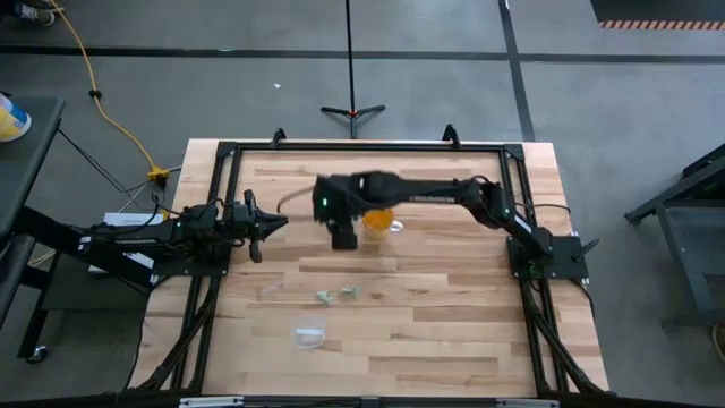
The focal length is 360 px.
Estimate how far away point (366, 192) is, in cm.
73.0
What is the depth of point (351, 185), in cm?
75.8
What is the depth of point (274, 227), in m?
0.891
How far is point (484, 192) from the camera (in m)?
0.772
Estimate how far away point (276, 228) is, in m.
0.893
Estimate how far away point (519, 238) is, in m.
0.865
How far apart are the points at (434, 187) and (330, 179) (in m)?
0.210
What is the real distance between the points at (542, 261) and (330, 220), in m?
0.548
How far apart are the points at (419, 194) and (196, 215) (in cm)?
48.4
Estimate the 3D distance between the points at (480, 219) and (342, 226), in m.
0.318
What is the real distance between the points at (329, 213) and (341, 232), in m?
0.060
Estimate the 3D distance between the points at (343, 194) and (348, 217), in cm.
9.3
